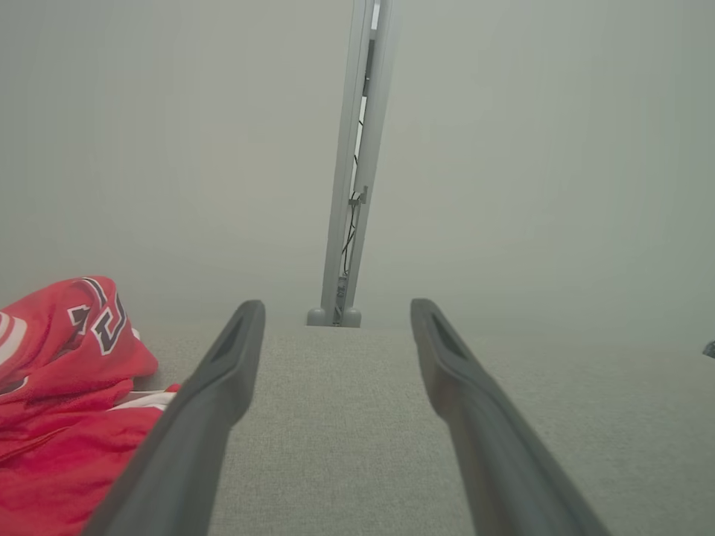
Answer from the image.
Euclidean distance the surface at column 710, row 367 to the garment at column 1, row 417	796mm.
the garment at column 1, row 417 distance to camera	190mm.
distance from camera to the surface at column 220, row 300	723mm.
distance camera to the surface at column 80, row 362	226mm.
